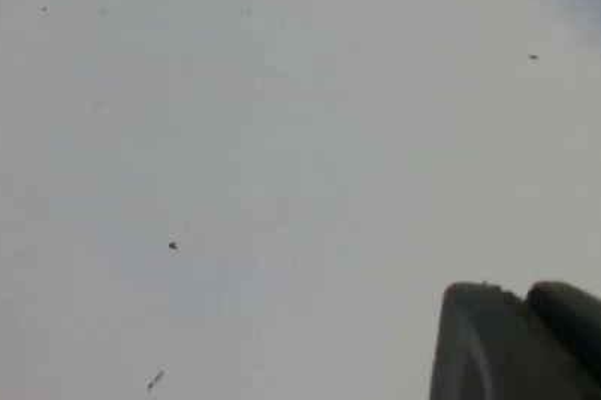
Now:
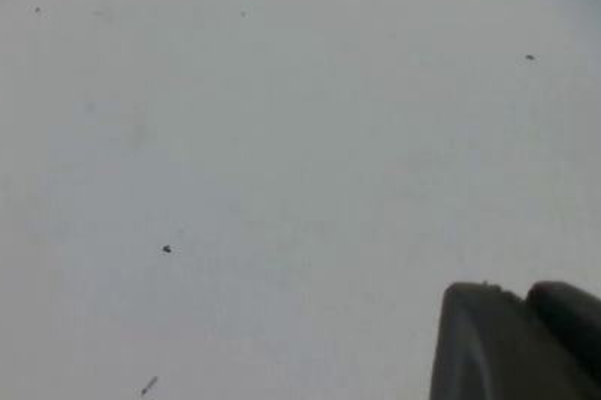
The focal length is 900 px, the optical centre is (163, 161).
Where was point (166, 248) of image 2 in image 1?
[172, 245]
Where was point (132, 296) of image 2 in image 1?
[136, 293]
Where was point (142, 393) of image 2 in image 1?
[148, 388]
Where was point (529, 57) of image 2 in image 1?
[533, 57]
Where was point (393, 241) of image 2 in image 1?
[396, 239]
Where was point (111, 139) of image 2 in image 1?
[115, 138]
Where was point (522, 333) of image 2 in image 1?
on the gripper
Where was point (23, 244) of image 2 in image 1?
[28, 241]
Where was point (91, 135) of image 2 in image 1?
[96, 134]
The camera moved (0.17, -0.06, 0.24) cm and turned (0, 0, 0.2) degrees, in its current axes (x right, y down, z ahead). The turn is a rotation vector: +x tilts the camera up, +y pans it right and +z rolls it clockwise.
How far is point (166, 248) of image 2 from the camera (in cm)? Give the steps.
Same point in image 1: (172, 245)
Lens distortion: small
Corrected for the turn = (172, 245) rotated by (0, 0, -0.2) degrees = (172, 245)
Shift in x = 172 - 166 = 6 px, too small to triangulate
Estimated depth: about 31.6 cm
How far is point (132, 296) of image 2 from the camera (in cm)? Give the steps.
Same point in image 1: (136, 293)
Lens distortion: small
Corrected for the turn = (136, 293) rotated by (0, 0, -0.2) degrees = (136, 293)
Shift in x = 136 - 132 = 4 px, too small to triangulate
Estimated depth: about 30.2 cm
